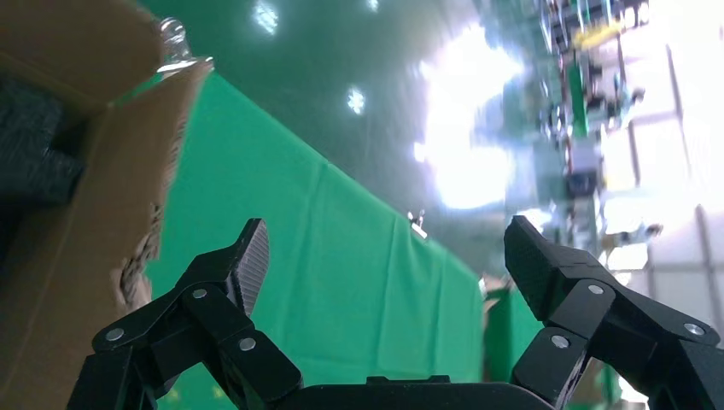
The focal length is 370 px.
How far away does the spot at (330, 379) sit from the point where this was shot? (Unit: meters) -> Approx. 0.565 meters.
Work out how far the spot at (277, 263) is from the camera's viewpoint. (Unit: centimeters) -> Approx. 52.0 centimeters.
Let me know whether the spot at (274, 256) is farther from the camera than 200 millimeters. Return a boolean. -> True
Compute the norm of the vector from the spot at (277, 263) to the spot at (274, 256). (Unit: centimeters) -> Approx. 1.0 centimeters.
